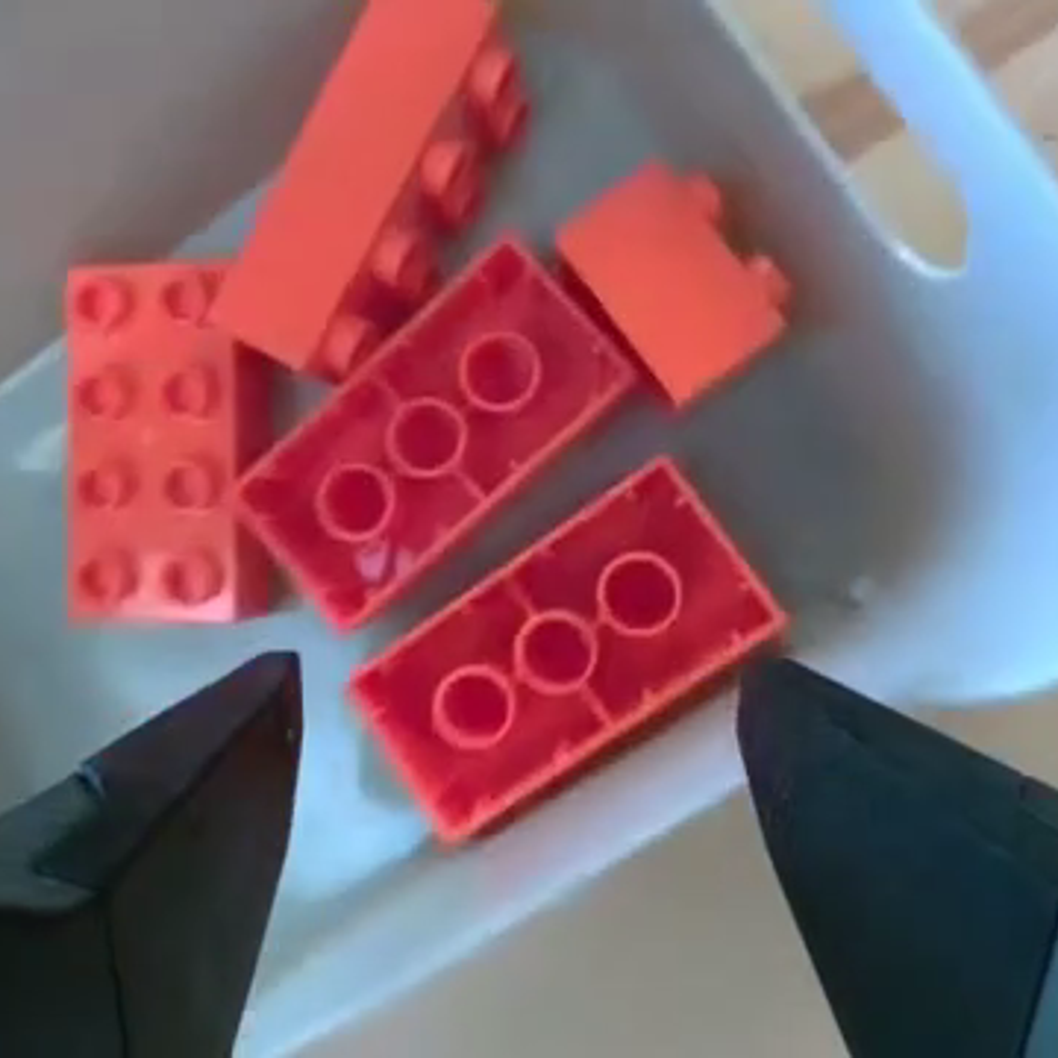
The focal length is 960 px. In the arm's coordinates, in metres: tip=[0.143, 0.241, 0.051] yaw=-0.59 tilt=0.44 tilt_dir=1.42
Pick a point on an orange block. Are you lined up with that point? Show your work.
Orange block: at (166, 412)
Spot straight below the gripper: (570, 671)
Gap right in the picture ≈ -0.071 m
Gap up in the picture ≈ 0.045 m
Picture right, in the arm's axes = (cos(yaw), sin(yaw)) = (cos(-0.59), sin(-0.59)) = (0.831, -0.556)
Picture up, in the arm's axes = (-sin(yaw), cos(yaw)) = (0.556, 0.831)
Move = gap right * picture right + gap up * picture up = -0.071 * (0.831, -0.556) + 0.045 * (0.556, 0.831) = (-0.034, 0.077) m
Target = tip + move = (0.143, 0.241) + (-0.034, 0.077) = (0.109, 0.318) m
Length of the move = sqrt((-0.034)^2 + 0.077^2) = 0.084 m
Lined up (within 0.02 m)? 0.084 >= 0.02, so no
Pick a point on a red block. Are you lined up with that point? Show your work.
Red block: at (630, 606)
Spot straight below the gripper: (570, 671)
Gap right in the picture ≈ 0.009 m
Gap up in the picture ≈ 0.011 m
Picture right, in the arm's axes = (cos(yaw), sin(yaw)) = (cos(-0.59), sin(-0.59)) = (0.831, -0.556)
Picture up, in the arm's axes = (-sin(yaw), cos(yaw)) = (0.556, 0.831)
Move = gap right * picture right + gap up * picture up = 0.009 * (0.831, -0.556) + 0.011 * (0.556, 0.831) = (0.014, 0.004) m
Target = tip + move = (0.143, 0.241) + (0.014, 0.004) = (0.157, 0.245) m
Length of the move = sqrt(0.014^2 + 0.004^2) = 0.015 m
Lined up (within 0.02 m)? 0.015 < 0.02, so yes
